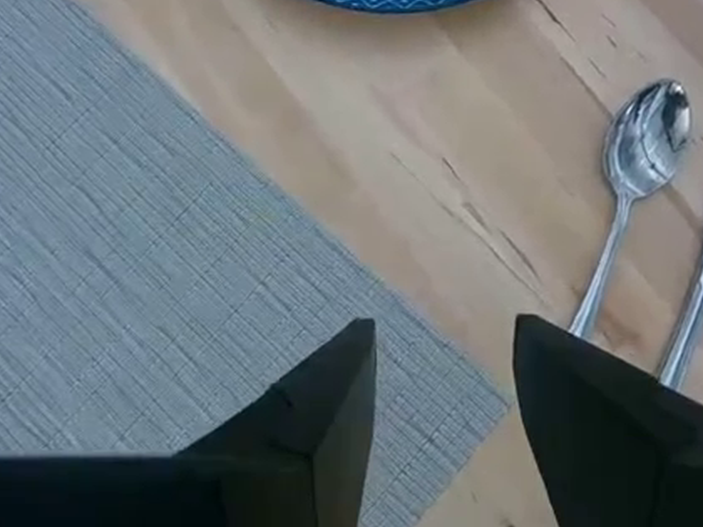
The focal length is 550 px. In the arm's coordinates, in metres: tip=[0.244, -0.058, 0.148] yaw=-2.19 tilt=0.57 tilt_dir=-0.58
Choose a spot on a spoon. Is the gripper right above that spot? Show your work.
Spoon: at (651, 119)
Spot straight below the gripper: (419, 352)
Gap right in the picture ≈ 0.114 m
Gap up in the picture ≈ 0.113 m
Picture right, in the arm's axes = (cos(yaw), sin(yaw)) = (cos(-2.19), sin(-2.19)) = (-0.580, -0.814)
Picture up, in the arm's axes = (-sin(yaw), cos(yaw)) = (0.814, -0.580)
Move = gap right · picture right + gap up · picture up = 0.114 · (-0.580, -0.814) + 0.113 · (0.814, -0.580) = (0.026, -0.158) m
Goal = tip + move = (0.244, -0.058) + (0.026, -0.158) = (0.270, -0.216) m
Distance to move = √(0.026² + (-0.158)²) = 0.160 m
Lined up (within 0.02 m)? 0.160 ≥ 0.02, so no
